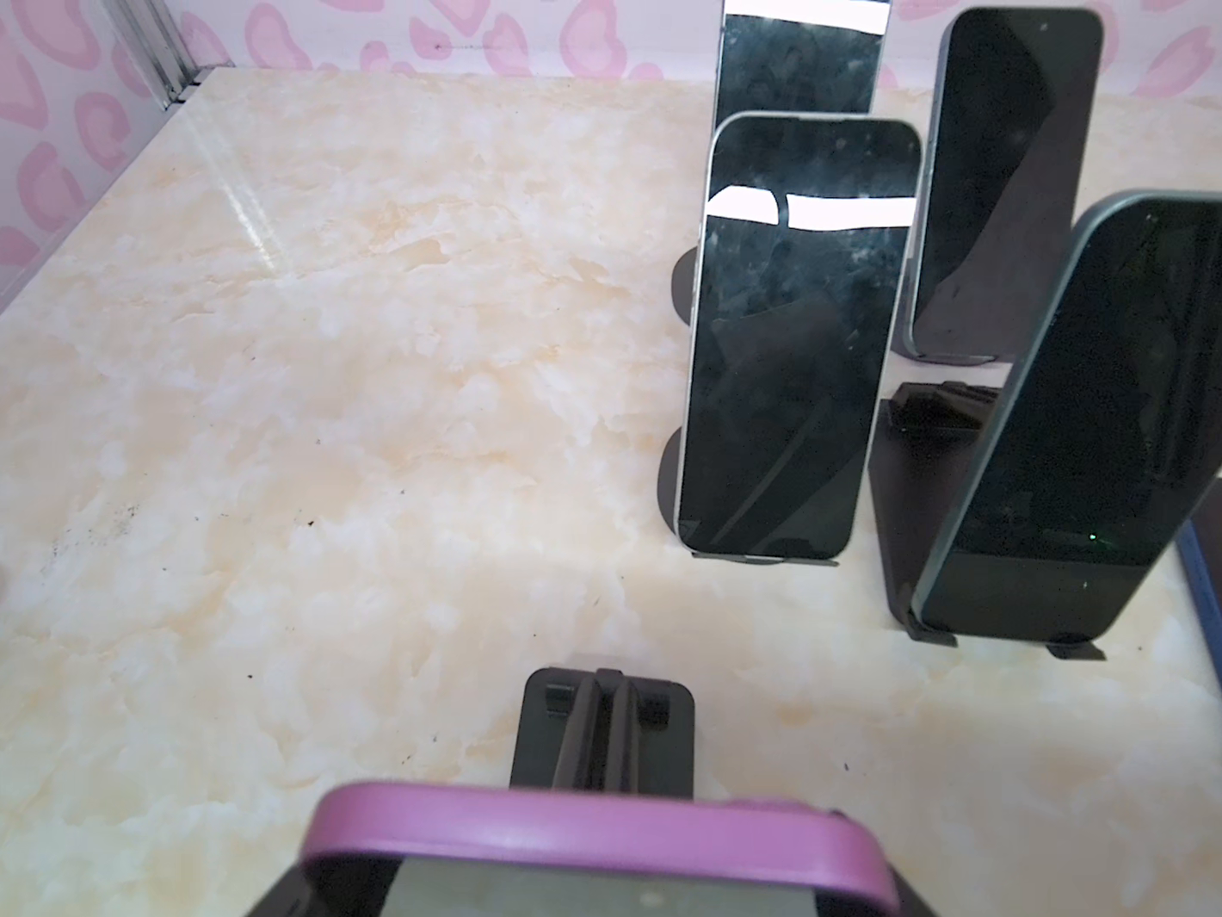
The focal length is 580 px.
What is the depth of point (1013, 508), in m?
0.20
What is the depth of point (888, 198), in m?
0.19
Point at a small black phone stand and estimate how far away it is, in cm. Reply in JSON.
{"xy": [602, 733], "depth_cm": 19.6}
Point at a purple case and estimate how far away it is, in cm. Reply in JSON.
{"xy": [594, 832], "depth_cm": 6.4}
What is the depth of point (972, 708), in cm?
23.5
